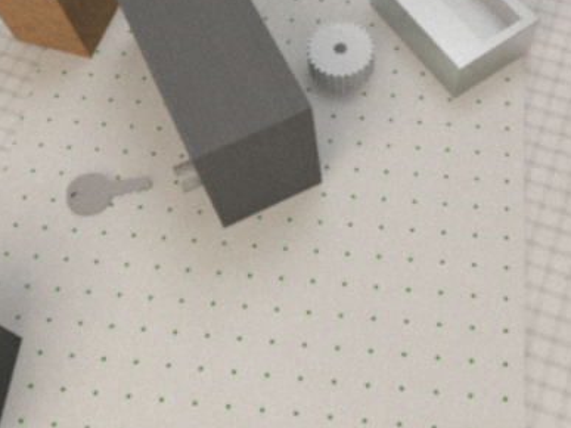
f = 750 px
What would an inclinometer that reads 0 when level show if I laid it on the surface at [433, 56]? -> 90 deg.
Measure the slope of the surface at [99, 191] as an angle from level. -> 0 deg.
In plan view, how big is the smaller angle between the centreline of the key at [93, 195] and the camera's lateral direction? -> 8 deg.
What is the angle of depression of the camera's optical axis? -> 66 deg.
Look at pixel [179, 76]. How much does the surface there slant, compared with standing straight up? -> 90 deg.
